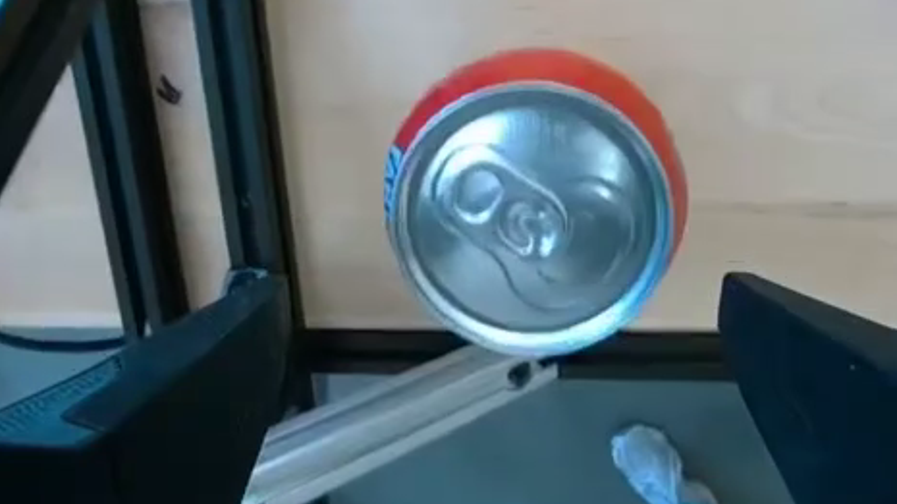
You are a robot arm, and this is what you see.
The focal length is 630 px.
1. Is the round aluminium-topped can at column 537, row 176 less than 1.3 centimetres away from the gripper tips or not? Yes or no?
no
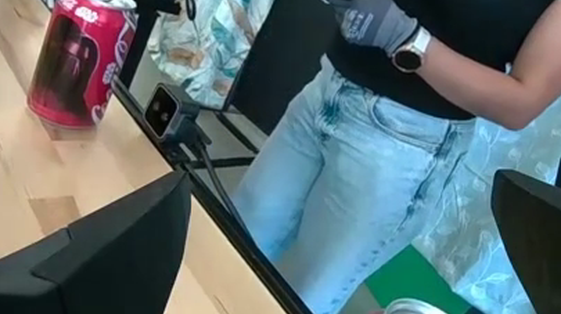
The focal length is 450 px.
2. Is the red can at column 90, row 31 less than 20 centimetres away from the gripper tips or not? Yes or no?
no
